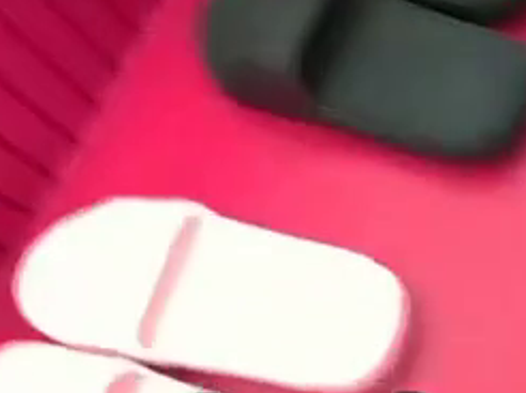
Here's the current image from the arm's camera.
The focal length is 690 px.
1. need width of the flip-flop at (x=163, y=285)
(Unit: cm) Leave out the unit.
8.9
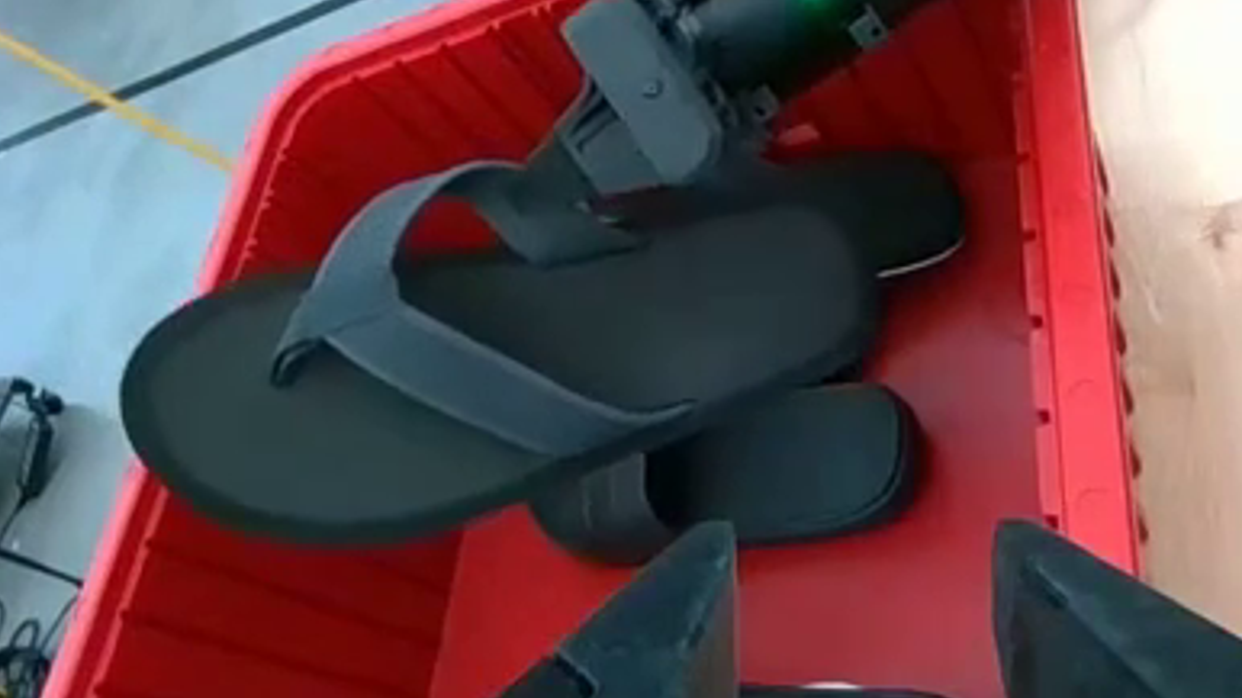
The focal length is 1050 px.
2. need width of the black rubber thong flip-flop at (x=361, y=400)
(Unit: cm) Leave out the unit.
12.0
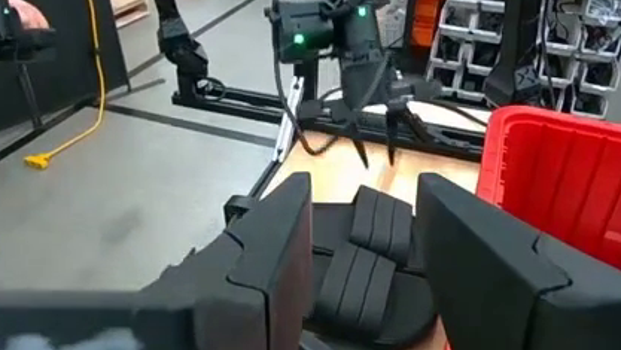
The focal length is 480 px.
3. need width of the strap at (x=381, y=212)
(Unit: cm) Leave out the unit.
7.6
